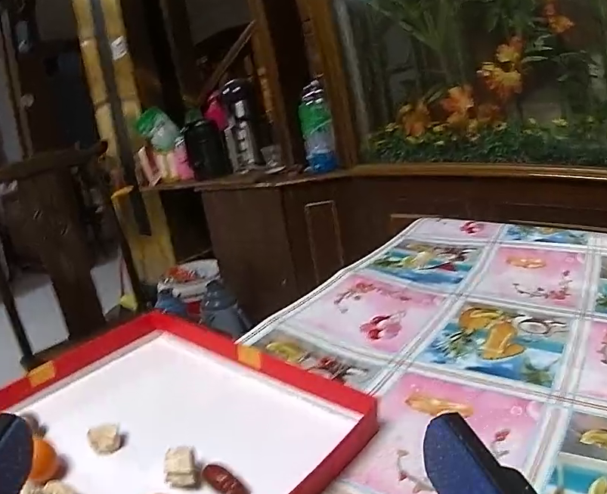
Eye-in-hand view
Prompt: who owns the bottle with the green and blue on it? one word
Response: Unknown.

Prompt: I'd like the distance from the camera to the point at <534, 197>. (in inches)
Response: Roughly 46.7 inches

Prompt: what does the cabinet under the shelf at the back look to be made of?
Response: Dark brown wood.

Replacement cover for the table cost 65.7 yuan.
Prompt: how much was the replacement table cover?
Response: The replacement table cover cost 65.7 yuan.

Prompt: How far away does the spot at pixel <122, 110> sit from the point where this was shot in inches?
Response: Roughly 81.9 inches

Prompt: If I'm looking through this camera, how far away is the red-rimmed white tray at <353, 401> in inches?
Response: Roughly 12.1 inches

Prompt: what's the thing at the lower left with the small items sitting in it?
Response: It's a shallow white tray with a red rim.

